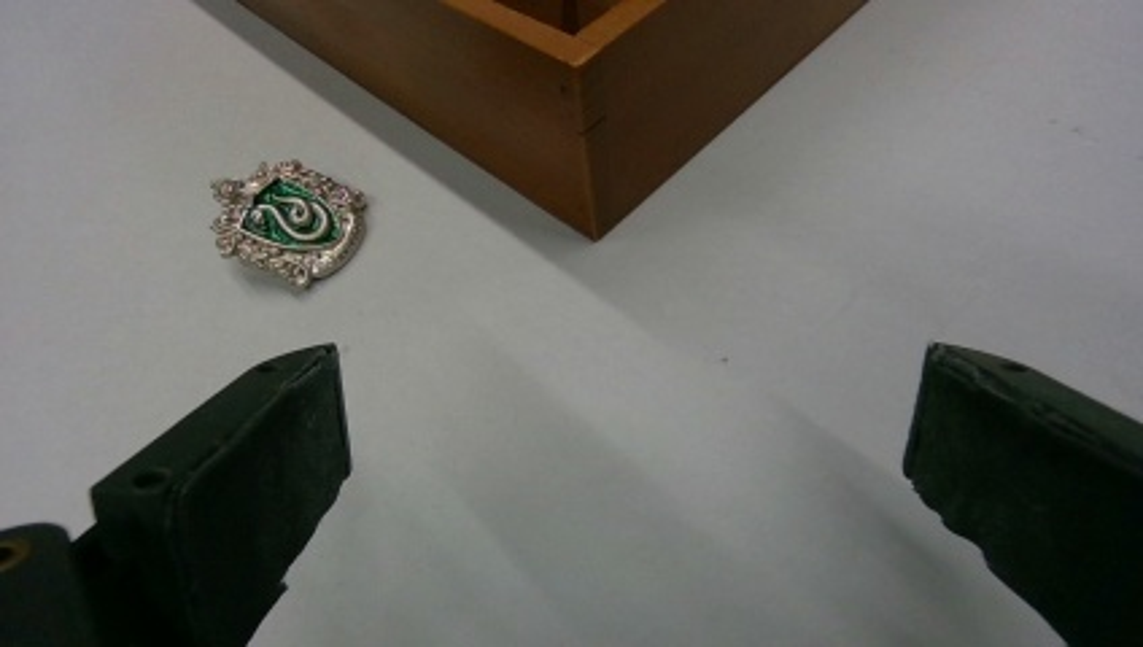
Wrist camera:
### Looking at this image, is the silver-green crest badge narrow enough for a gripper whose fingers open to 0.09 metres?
yes

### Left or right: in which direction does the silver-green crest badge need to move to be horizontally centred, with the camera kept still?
right

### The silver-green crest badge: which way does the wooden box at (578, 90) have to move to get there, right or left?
left

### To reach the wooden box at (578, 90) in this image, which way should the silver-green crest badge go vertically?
up

